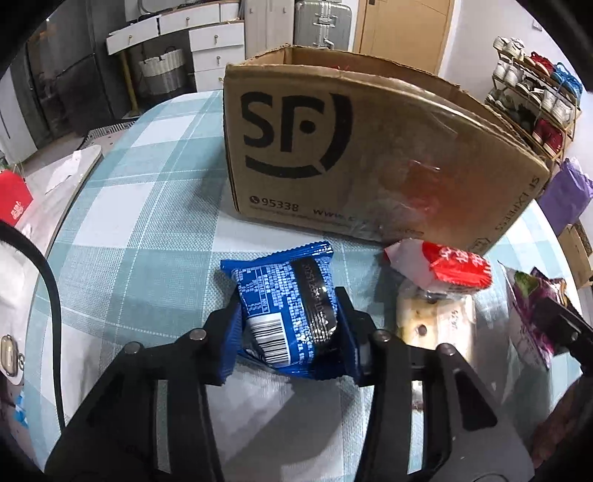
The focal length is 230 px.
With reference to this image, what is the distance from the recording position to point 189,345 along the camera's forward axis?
6.7 centimetres

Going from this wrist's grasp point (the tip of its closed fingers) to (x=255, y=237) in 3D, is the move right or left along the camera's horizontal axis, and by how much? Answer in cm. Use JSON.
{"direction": "left", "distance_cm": 2.8}

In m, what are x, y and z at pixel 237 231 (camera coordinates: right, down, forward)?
(-0.043, -0.001, 0.178)

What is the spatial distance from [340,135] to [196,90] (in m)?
2.123

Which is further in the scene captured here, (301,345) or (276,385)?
(276,385)

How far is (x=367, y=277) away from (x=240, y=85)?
149 millimetres

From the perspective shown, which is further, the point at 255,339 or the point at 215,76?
the point at 215,76

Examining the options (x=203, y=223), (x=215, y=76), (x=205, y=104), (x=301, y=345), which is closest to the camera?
(x=301, y=345)

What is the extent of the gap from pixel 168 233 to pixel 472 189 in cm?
22.8

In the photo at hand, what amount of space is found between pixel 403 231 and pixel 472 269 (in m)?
0.060

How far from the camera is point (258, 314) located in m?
0.098

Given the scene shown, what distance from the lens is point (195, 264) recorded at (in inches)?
6.24

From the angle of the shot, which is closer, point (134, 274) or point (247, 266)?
point (247, 266)

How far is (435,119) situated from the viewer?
83mm

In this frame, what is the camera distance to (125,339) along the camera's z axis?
117mm

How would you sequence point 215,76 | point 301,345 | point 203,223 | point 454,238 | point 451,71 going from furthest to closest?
point 451,71
point 215,76
point 203,223
point 454,238
point 301,345

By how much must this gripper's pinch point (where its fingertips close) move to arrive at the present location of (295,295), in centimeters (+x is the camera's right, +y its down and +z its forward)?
(0.2, -0.6, -2.9)

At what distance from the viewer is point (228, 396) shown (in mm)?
107

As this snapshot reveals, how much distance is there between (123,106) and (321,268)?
2.372 metres

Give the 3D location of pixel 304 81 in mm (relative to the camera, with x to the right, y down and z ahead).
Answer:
(6, -68, 86)

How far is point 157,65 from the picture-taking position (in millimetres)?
1204

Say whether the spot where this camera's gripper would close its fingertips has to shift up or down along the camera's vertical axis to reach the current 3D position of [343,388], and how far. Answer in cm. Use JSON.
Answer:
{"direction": "down", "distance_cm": 6.0}

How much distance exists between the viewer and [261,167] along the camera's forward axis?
132mm

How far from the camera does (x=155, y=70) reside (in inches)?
48.57

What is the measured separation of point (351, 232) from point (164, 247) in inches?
5.86

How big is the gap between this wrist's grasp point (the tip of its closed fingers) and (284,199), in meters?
0.061

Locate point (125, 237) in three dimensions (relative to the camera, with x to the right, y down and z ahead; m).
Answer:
(-0.152, 0.003, 0.168)
